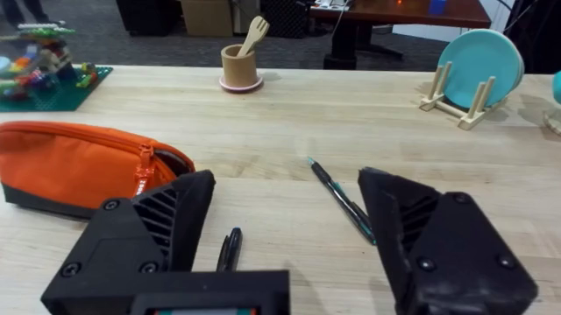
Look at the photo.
Q: Please tell me whether the spot at pixel [78, 17] or the spot at pixel [414, 14] is farther from the camera.
A: the spot at pixel [78, 17]
Q: From where this photo was taken, how far away is the spot at pixel [266, 115]? Report lengths in mm.
A: around 513 millimetres
Q: Work out how far the spot at pixel [501, 276] is from the camera's viewpoint. Report lengths in mm.
A: around 100 millimetres
